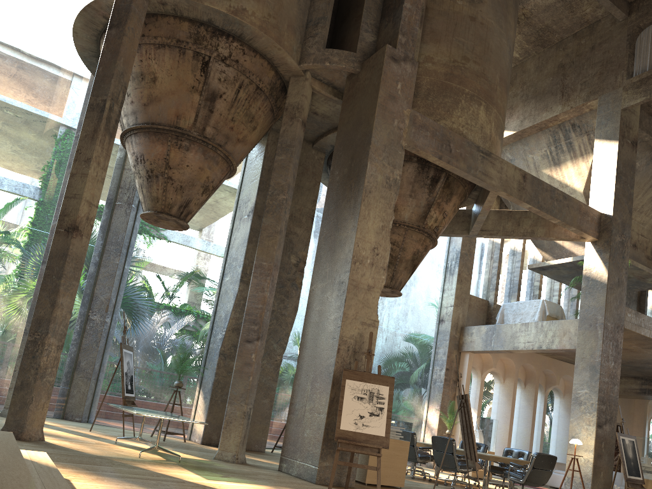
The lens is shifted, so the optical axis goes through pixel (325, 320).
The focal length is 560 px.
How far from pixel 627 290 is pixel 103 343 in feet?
48.9

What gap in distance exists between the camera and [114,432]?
10085 millimetres

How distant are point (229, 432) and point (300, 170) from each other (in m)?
5.83

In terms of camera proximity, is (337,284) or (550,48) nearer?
(337,284)

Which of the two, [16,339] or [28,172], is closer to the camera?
[16,339]

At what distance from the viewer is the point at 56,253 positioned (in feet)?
23.7

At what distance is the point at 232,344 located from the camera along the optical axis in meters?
10.9

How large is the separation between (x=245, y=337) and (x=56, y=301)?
8.86 ft

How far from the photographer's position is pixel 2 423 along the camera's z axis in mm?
8323

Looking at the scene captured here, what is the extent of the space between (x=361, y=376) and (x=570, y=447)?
6.84 m

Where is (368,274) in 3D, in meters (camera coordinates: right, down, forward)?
(0.61, -0.65, 7.96)

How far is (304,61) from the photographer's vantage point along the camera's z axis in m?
9.04

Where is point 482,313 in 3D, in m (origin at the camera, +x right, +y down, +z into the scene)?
(4.65, -0.20, 16.63)

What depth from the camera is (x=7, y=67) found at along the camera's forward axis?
41172mm

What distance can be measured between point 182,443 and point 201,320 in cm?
3791

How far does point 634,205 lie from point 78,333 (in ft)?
106

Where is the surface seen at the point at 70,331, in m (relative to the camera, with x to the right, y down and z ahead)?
(-17.87, 0.79, 39.21)

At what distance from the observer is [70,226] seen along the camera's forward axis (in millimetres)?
7257

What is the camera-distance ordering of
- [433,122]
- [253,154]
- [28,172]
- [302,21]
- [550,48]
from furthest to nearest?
[28,172], [550,48], [253,154], [433,122], [302,21]

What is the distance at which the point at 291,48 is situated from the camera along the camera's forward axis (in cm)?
889

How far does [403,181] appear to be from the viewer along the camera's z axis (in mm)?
10947

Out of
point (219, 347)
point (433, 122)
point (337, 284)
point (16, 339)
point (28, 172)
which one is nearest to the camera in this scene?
point (337, 284)
